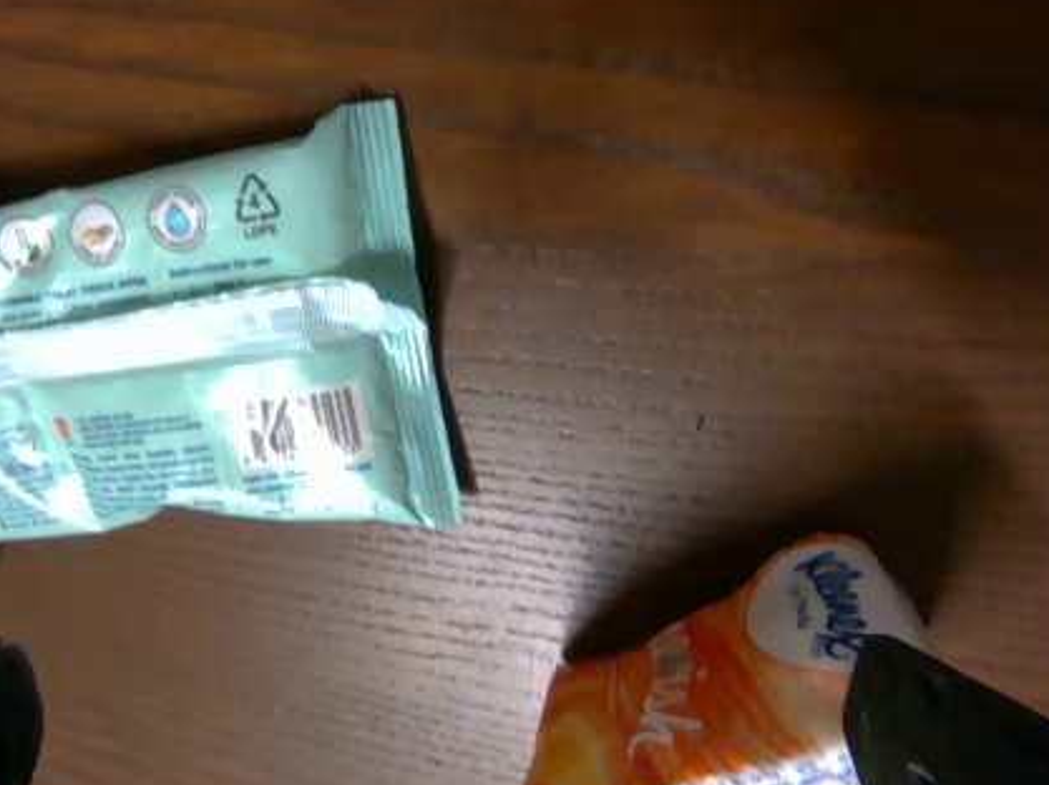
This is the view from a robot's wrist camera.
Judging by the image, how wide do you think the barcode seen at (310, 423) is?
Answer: 1.4 centimetres
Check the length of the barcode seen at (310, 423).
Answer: 2.5 centimetres
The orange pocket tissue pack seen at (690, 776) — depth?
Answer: 12.4 centimetres
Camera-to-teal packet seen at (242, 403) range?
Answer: 16.9 centimetres
